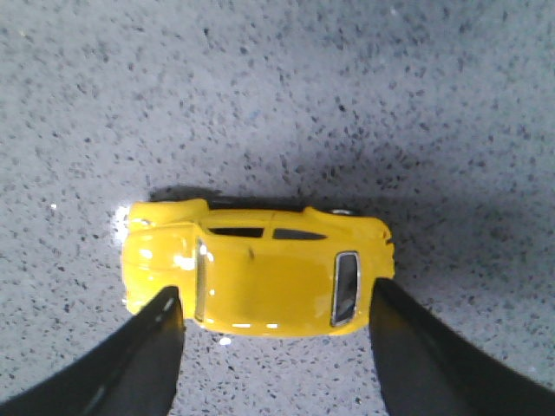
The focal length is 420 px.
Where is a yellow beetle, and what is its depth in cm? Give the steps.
Location: (255, 272)
Edges: (252, 335), (261, 209)
Size in the image = √((261 - 252)² + (335 - 209)²) = 126 px
Actual size ≈ 4.4 cm
Depth = focal length · actual size / size in the image = 420 · 4.4 / 126 = 14.7 cm
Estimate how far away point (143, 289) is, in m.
0.150
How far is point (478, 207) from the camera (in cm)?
16.2
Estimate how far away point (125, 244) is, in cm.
15.4
